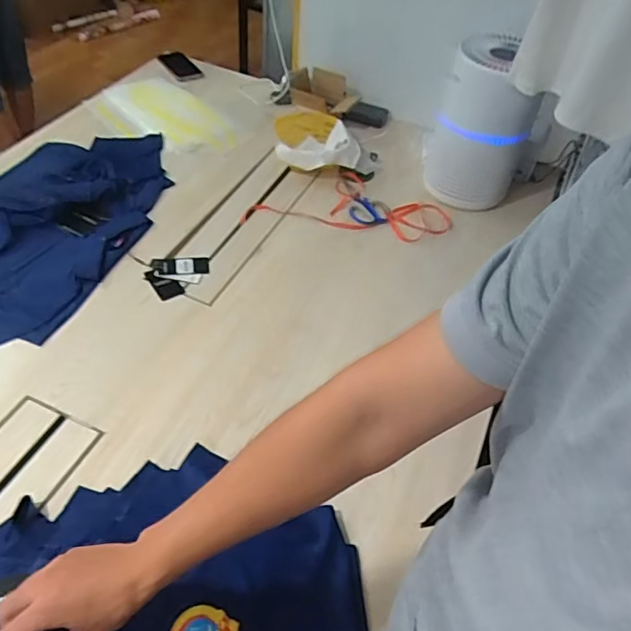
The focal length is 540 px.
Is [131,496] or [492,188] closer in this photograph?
[131,496]

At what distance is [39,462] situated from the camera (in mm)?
762

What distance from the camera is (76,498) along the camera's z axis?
726 mm

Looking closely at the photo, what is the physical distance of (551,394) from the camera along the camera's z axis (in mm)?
342

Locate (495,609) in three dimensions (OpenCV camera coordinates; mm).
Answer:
(106, 174, 311)

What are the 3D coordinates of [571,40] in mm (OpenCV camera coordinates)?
(409, -438, 896)

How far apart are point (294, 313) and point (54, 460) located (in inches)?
18.28

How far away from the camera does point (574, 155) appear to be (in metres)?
1.25

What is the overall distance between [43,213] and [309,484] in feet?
3.00

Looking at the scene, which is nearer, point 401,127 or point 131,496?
point 131,496

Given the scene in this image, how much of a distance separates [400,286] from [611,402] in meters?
0.81

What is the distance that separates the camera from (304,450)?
0.42 metres

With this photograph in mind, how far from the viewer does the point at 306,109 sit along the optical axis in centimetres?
134.3

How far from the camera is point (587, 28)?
2.865 ft

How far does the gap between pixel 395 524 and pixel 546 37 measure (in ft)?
2.62

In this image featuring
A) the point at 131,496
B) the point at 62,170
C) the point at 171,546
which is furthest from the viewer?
the point at 62,170

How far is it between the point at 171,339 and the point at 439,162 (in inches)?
29.77

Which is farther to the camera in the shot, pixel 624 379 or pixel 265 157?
pixel 265 157

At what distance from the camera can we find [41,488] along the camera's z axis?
0.73 m

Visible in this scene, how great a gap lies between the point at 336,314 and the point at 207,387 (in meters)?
0.28

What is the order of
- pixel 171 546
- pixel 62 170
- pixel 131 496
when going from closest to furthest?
pixel 171 546, pixel 131 496, pixel 62 170

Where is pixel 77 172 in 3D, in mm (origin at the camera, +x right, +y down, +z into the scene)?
(-525, -313, 1203)

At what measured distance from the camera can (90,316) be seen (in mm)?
934
